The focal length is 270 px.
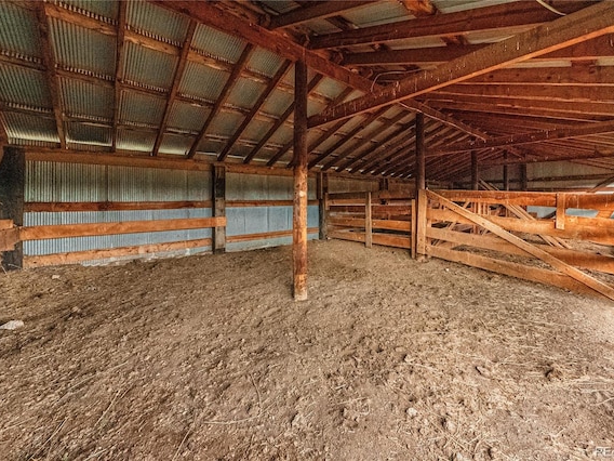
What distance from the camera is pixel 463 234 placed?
4273 millimetres

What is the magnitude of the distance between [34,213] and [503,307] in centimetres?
653

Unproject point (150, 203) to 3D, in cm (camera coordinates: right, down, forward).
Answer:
(-291, -50, 524)

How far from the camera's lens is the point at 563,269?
321cm

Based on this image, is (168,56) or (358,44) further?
(168,56)

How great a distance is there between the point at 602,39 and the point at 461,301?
263 cm

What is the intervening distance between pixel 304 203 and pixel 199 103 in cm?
254

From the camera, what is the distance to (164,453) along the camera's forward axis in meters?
1.43

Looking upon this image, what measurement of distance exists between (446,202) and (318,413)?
3997 millimetres

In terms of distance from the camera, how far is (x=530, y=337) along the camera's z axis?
7.56ft

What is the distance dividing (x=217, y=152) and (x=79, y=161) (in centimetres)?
233

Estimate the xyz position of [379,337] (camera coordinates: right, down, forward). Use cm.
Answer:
(68, 97, 246)

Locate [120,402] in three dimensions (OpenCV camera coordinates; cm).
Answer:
(-116, 107, 176)

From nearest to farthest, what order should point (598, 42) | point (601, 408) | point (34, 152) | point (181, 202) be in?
point (601, 408) → point (598, 42) → point (34, 152) → point (181, 202)

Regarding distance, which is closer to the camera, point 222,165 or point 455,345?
point 455,345

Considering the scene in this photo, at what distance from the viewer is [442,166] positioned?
1060 cm

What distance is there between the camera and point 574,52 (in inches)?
85.1

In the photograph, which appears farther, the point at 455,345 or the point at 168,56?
the point at 168,56

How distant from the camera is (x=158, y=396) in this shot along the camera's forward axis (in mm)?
1809

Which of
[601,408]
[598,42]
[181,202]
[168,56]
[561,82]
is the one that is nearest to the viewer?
[601,408]

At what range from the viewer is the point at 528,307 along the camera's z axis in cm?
283

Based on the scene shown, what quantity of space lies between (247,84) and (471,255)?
14.6 feet

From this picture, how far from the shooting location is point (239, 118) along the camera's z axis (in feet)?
16.5
